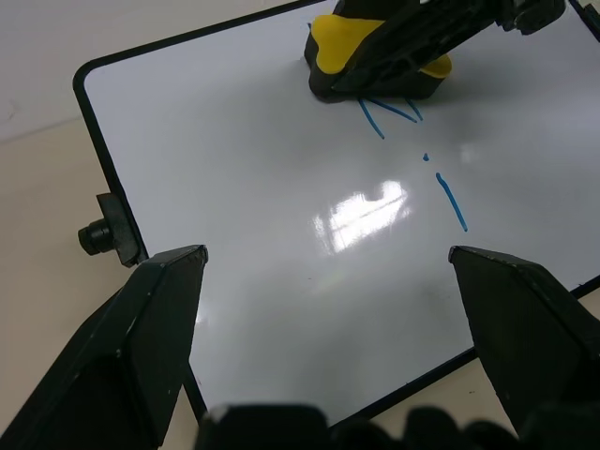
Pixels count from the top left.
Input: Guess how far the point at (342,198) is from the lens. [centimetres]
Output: 17.2 cm
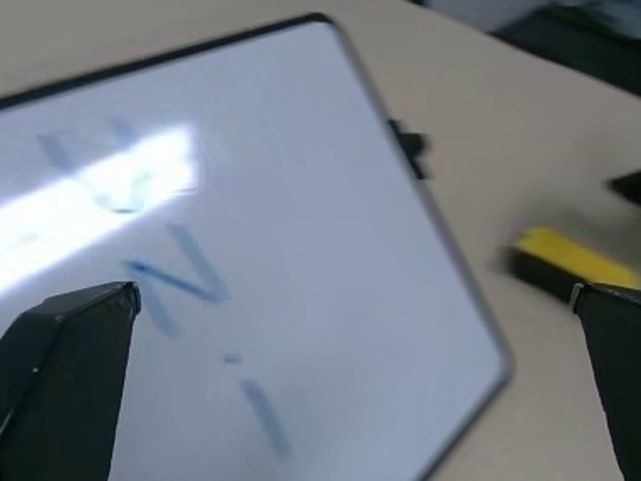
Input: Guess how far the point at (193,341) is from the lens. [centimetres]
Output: 22.3 cm
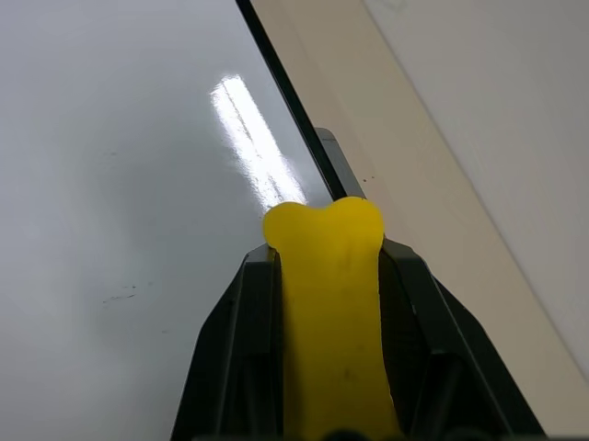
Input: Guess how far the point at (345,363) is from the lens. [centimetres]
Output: 8.1 cm
